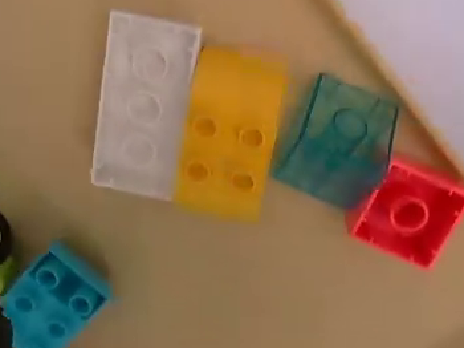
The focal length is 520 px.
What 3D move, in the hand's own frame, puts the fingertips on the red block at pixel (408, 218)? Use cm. 5.5 right / 3.6 down / 8.1 forward
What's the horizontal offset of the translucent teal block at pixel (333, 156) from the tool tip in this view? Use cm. 2.9 right
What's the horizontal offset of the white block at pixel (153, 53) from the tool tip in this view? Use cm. 3.5 left
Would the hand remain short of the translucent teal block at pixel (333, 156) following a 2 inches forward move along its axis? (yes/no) Yes.
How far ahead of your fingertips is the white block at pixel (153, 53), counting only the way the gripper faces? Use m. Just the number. 0.105
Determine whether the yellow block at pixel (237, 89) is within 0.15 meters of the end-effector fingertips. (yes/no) Yes.
